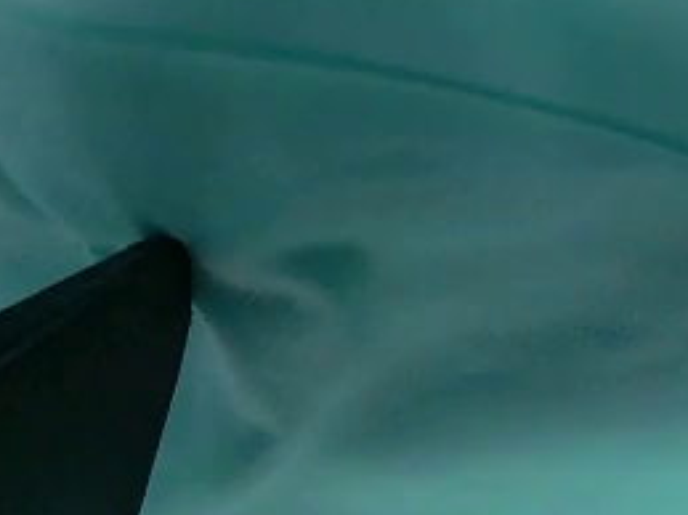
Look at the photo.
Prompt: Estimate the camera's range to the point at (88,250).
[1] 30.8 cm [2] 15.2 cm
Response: 2

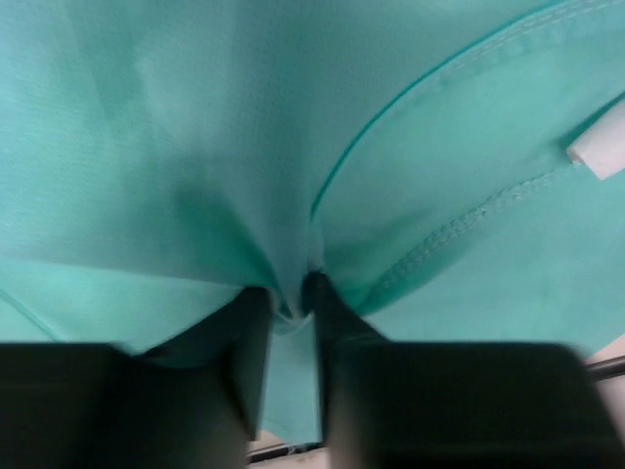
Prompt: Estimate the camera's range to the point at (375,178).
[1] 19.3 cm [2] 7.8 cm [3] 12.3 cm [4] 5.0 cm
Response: 3

